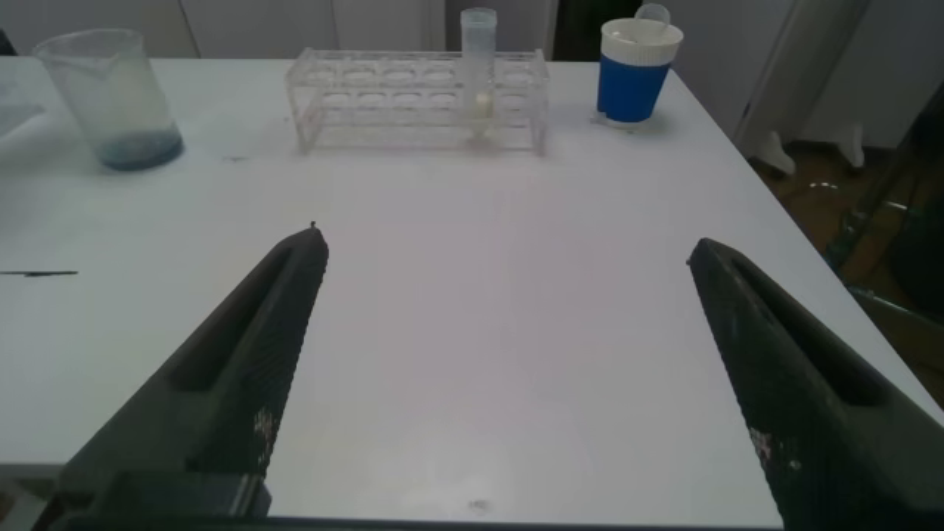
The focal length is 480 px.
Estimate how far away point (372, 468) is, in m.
0.247
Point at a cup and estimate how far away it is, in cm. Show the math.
Location: (640, 43)
Edge pixels: (601, 71), (665, 75)
Span in pixels = √((665 − 601)² + (75 − 71)²) = 64 px
Real span ≈ 6.3 cm
Distance from the camera = focal length × real span ÷ span in pixels = 480 × 6.3 ÷ 64 = 47.2 cm
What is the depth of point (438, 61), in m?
0.475
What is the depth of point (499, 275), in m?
0.347
